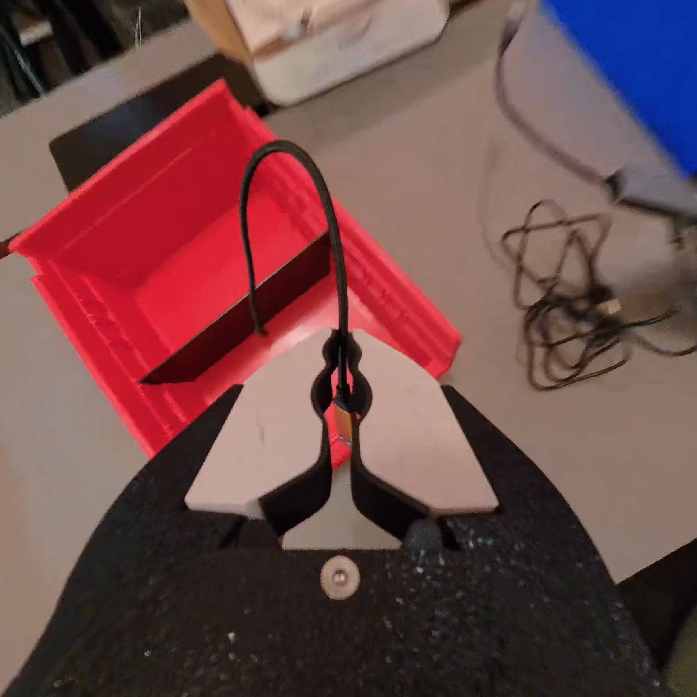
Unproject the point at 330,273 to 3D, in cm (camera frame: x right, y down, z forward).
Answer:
(-1.9, -7.8, 33.5)

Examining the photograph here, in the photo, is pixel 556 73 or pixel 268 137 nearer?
pixel 268 137

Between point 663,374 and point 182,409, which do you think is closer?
point 182,409

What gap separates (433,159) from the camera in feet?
1.175

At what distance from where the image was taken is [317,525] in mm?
290

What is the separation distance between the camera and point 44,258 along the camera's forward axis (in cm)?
26.3

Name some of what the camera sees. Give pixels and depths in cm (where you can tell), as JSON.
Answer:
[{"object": "grey table", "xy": [415, 177], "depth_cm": 35.5}, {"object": "short black braided cable", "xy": [334, 234]}, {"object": "blue bin", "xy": [641, 61], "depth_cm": 32.1}, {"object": "red bin", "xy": [98, 308], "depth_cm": 27.8}, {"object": "black divider", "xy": [245, 317], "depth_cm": 28.6}]

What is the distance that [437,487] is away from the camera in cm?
6.6

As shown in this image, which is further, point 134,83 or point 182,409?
point 134,83

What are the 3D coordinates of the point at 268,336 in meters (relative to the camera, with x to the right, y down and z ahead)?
(-0.082, -0.012, 0.325)

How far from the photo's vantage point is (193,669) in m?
0.039

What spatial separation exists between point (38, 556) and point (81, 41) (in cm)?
182.2

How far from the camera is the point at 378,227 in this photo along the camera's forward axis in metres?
0.346

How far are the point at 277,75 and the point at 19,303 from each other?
391 millimetres

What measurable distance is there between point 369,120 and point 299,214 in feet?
0.534

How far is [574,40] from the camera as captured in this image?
369mm

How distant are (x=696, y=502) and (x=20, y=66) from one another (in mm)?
2005

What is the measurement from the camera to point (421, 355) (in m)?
0.282
